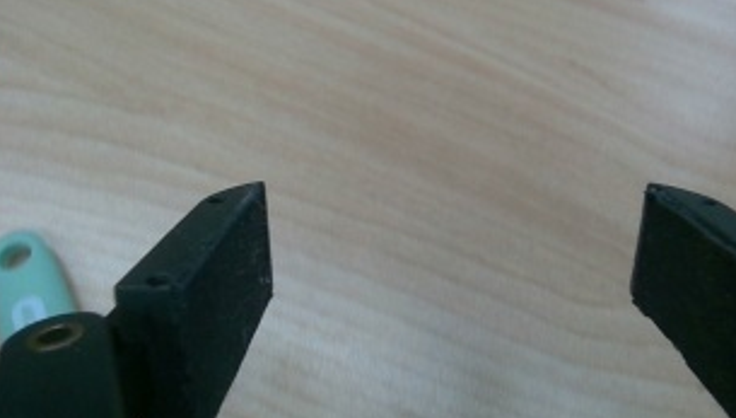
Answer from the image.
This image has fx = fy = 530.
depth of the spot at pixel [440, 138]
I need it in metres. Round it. 0.18
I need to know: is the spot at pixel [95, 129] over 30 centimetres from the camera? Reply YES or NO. NO.
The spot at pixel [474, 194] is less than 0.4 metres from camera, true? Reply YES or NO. YES.
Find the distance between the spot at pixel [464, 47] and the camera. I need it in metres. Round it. 0.20
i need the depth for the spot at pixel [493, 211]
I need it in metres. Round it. 0.17
